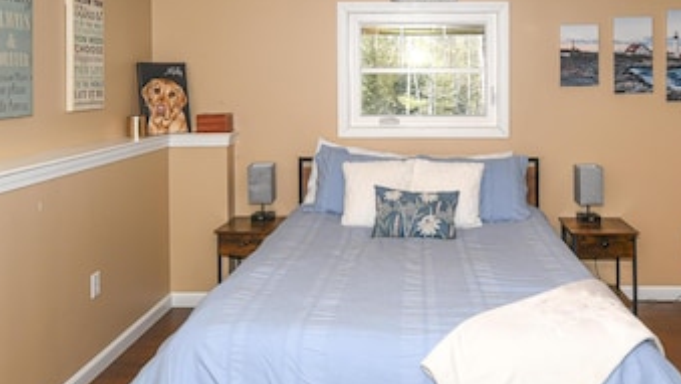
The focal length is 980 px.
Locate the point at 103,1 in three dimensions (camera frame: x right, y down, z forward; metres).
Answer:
(-1.24, -1.00, 5.27)

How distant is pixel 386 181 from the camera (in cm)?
545

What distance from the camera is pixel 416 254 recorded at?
4.44 m

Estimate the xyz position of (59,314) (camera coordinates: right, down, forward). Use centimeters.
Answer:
(-124, 54, 438)

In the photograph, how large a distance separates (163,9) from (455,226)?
244cm

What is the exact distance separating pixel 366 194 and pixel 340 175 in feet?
1.18

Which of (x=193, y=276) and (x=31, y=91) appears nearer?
(x=31, y=91)

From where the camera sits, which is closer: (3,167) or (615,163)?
(3,167)

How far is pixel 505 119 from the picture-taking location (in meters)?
6.17

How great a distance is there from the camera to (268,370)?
3.01 m

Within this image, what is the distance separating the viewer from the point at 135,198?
559 centimetres

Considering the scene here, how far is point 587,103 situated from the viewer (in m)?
6.15

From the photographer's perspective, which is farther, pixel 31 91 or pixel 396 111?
pixel 396 111

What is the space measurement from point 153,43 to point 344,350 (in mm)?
3741

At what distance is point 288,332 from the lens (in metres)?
3.08

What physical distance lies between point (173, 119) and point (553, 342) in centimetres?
367

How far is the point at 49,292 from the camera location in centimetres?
428

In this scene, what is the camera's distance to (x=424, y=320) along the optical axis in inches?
125

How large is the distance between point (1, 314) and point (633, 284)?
370 centimetres

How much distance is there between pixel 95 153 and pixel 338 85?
1889mm

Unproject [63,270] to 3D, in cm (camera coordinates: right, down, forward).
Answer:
(-124, 35, 445)
